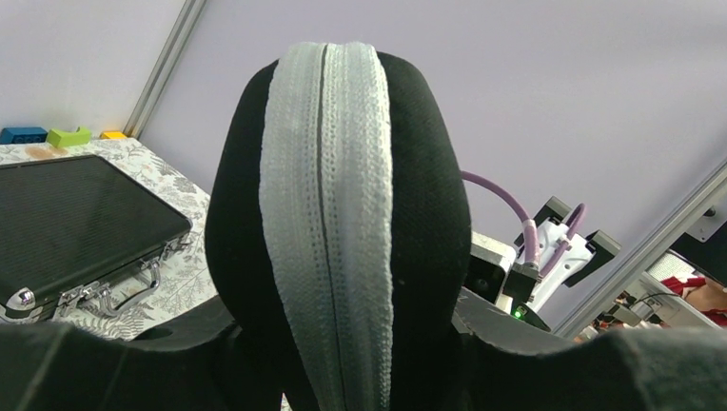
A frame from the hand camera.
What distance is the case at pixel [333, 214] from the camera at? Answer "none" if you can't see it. approx. 3.0 inches
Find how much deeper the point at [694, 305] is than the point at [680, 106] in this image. approx. 8.7 inches
